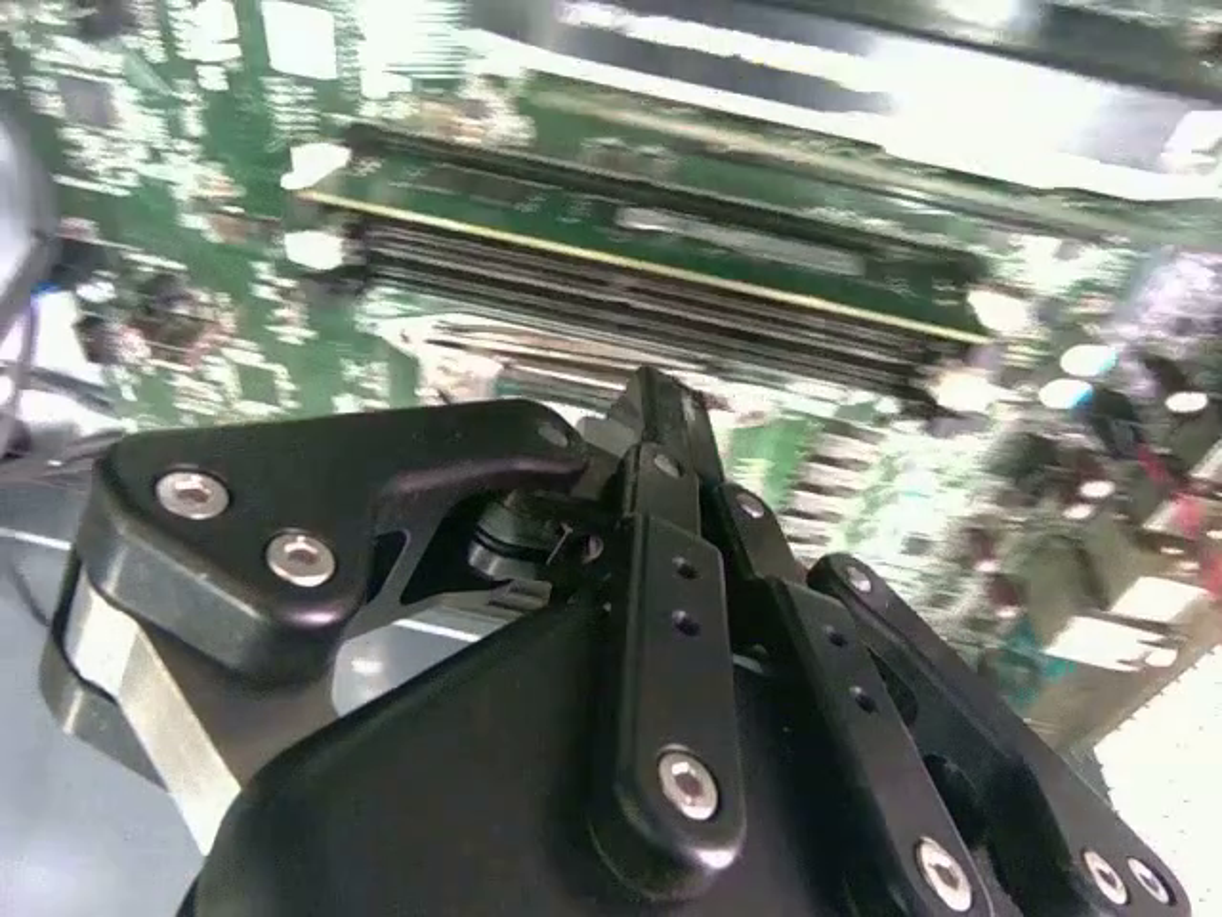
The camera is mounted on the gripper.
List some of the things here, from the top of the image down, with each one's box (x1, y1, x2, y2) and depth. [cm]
1. green motherboard: [0, 0, 1222, 709], 18.3 cm
2. green RAM module: [300, 124, 987, 344], 15.3 cm

